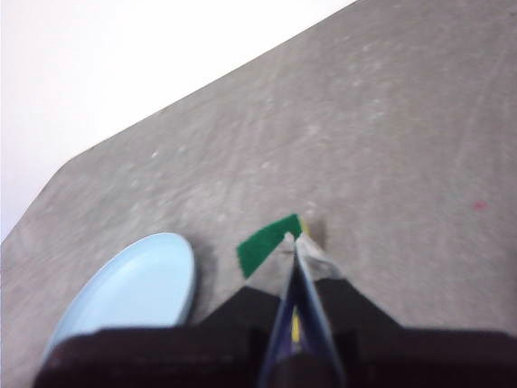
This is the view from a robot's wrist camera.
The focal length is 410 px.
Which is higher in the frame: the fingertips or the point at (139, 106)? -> The point at (139, 106)
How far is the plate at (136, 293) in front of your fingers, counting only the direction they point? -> ~269 millimetres
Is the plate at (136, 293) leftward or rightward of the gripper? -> Left
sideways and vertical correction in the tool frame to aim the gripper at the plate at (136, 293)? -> 181 millimetres left; 228 millimetres down
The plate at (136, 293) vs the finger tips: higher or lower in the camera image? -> Lower
